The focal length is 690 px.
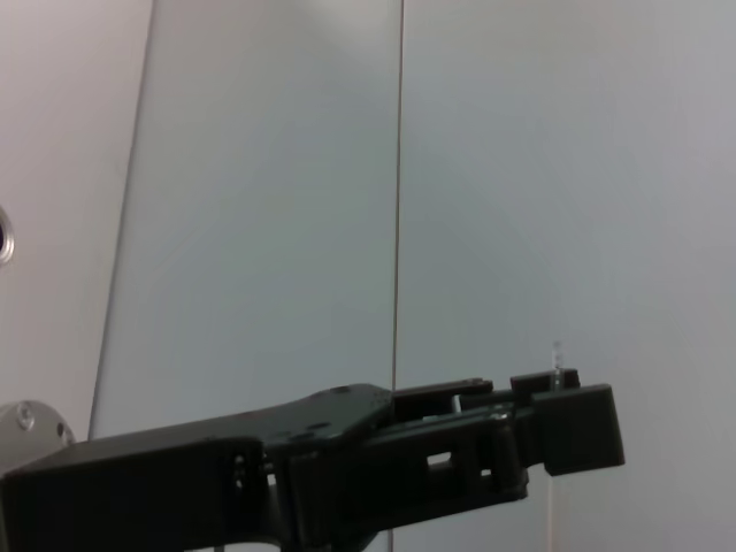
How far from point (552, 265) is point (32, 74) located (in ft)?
1.995

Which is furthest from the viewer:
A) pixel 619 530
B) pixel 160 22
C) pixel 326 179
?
pixel 160 22

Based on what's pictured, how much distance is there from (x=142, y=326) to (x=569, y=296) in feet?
1.604

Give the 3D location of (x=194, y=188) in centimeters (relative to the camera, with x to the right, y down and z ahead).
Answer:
(-20.9, -10.4, 80.6)

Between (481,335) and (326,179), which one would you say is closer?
(481,335)

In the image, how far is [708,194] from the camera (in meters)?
0.504

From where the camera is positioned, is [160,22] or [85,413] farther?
[160,22]

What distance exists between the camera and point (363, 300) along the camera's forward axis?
2.097 ft

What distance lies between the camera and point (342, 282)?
659mm

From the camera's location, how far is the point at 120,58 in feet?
2.906

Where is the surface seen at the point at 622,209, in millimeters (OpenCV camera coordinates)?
(188, -52, 534)

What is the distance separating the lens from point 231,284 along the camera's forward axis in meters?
0.736

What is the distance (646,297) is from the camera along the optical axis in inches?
19.98

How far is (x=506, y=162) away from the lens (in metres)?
0.598

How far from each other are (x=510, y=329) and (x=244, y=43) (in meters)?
0.495

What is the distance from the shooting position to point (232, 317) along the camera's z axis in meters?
0.723

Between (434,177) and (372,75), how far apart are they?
0.147m
